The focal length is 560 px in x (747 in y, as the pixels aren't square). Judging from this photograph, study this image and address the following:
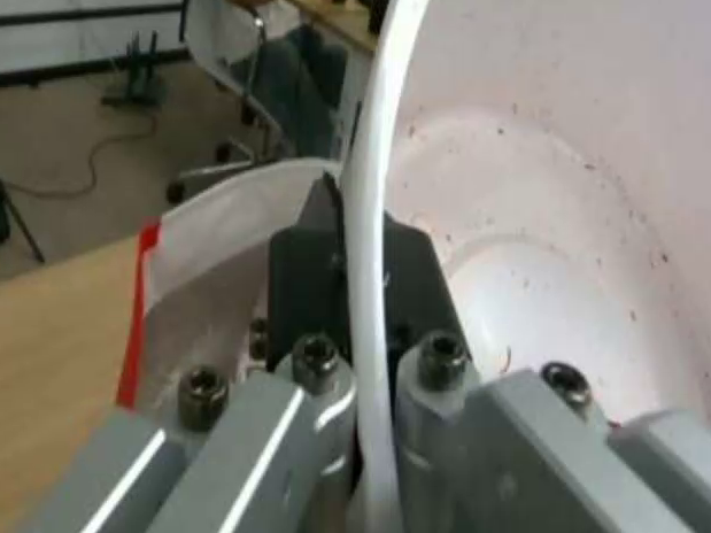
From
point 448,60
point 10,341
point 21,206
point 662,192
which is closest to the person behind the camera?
point 448,60

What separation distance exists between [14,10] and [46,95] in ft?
1.09

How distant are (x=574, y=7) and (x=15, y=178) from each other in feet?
7.92

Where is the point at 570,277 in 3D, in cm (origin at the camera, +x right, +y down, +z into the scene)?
(8.5, 0.3, 23.7)

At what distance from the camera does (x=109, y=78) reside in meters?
2.92

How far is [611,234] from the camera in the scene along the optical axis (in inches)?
9.54

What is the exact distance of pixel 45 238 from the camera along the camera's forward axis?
193.2 cm

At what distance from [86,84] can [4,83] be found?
1.341 feet

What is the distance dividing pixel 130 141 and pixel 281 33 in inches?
42.34

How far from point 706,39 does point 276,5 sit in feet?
5.72

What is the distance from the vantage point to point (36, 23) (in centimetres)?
252.1

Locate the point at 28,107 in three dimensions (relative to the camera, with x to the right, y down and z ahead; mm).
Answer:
(-1580, -574, 2500)

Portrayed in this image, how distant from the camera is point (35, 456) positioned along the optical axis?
44.5cm

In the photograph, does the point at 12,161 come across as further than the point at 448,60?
Yes

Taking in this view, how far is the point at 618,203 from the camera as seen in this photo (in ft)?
0.80

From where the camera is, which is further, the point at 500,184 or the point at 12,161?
the point at 12,161

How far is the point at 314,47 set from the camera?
181.5 centimetres

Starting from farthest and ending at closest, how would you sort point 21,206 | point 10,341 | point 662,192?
point 21,206 → point 10,341 → point 662,192

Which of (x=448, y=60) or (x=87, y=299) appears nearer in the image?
(x=448, y=60)

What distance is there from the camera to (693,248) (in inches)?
9.49

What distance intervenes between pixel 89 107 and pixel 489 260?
286.0cm

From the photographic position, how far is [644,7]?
21.5 centimetres

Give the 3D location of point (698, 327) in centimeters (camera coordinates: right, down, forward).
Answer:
(13.6, 1.8, 24.1)
